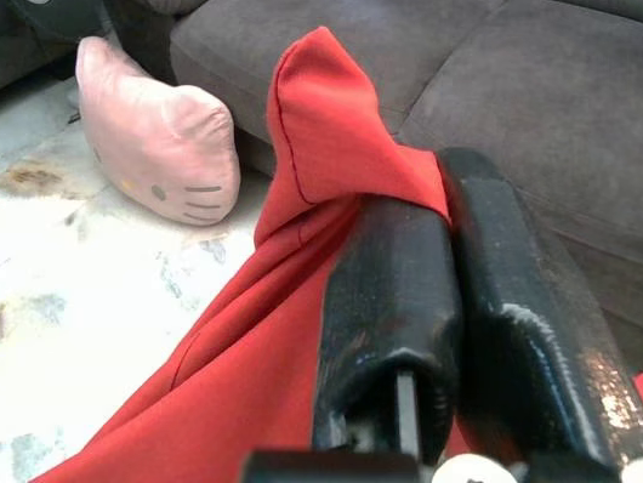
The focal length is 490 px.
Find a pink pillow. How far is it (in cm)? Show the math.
Position in the image: (159, 137)
Edge pixels: (81, 101), (240, 182)
Size in pixels = √((240 − 81)² + (182 − 101)²) = 178 px
True size ≈ 37.5 cm
Distance = focal length × true size / size in pixels = 490 × 37.5 / 178 = 103.2 cm
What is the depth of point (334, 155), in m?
0.07
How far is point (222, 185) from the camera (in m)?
1.01
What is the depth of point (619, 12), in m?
0.95
